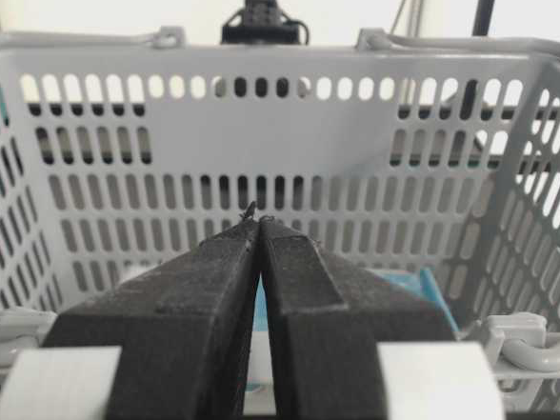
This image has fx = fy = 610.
Find the distance between the basket wall located at (265, 124) and the camera. Round it. about 52 centimeters
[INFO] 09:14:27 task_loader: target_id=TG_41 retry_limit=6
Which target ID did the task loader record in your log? TG_41
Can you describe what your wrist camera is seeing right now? I see my two dark gripper fingers, close together, reaching into a grey plastic basket with slotted walls. Something light blue lies in the basket, partly hidden behind the fingers. Past the far wall there is some dark equipment against a bright background.
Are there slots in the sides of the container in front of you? Yes, many of them.
need distance the basket wall located at (265, 124) to point (343, 201)
Round it. about 10 centimeters
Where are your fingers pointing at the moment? They are pointing into a grey plastic basket.
